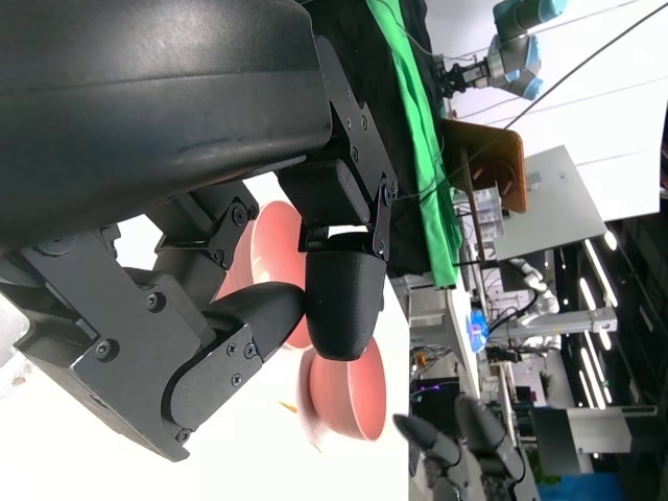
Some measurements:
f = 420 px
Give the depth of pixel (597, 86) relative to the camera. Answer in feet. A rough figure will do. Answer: 7 ft.
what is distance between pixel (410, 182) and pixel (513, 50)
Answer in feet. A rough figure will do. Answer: 2 ft.
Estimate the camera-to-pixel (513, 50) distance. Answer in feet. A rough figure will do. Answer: 4 ft.
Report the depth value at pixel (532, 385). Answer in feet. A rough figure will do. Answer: 18 ft.
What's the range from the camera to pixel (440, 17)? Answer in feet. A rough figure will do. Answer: 6 ft.
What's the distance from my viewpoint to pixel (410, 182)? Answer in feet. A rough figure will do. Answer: 3 ft.
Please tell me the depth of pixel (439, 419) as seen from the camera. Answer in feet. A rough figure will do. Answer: 9 ft.
